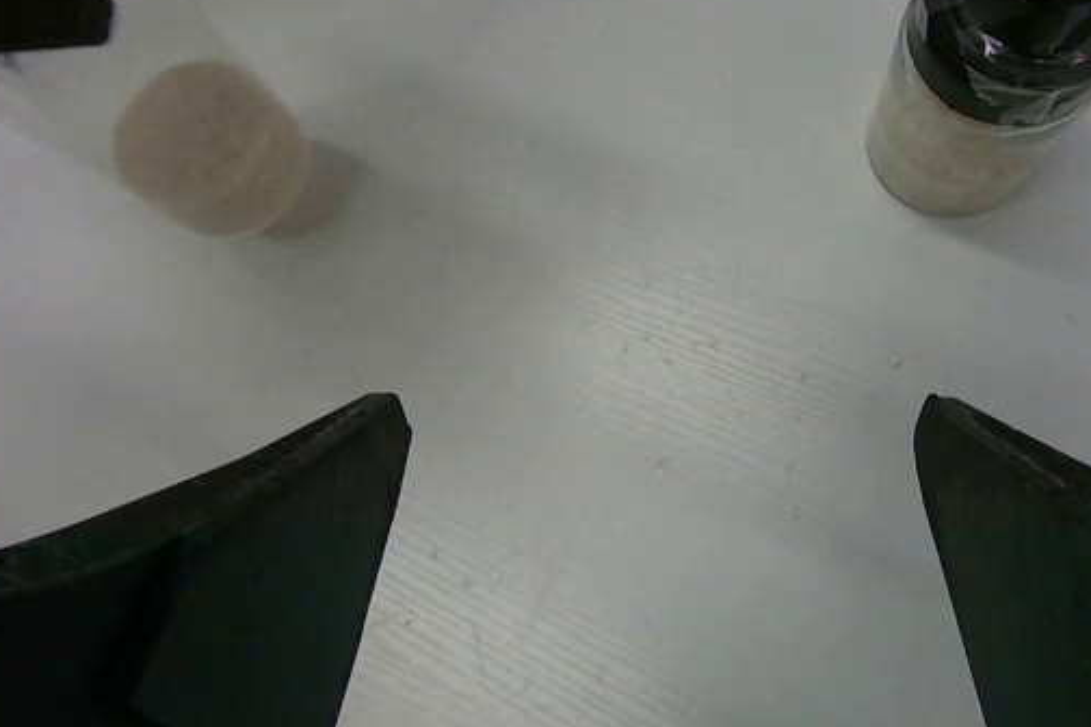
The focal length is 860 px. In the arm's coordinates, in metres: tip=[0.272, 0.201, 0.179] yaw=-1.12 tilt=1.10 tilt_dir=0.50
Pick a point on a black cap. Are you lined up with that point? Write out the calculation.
Black cap: pixel (1031, 9)
Spot straight below the gripper: (710, 460)
Error right in the picture ≈ 0.096 m
Error up in the picture ≈ 0.116 m
Picture right, in the arm's axes = (cos(yaw), sin(yaw)) = (cos(-1.12), sin(-1.12)) = (0.436, -0.900)
Picture up, in the arm's axes = (-sin(yaw), cos(yaw)) = (0.900, 0.436)
Move = error right × picture right + error up × picture up = 0.096 × (0.436, -0.900) + 0.116 × (0.900, 0.436) = (0.146, -0.036) m
Target = tip + move = (0.272, 0.201) + (0.146, -0.036) = (0.418, 0.165) m
Length of the move = √(0.146² + (-0.036)²) = 0.150 m
Lined up (within 0.02 m)? 0.150 ≥ 0.02, so no
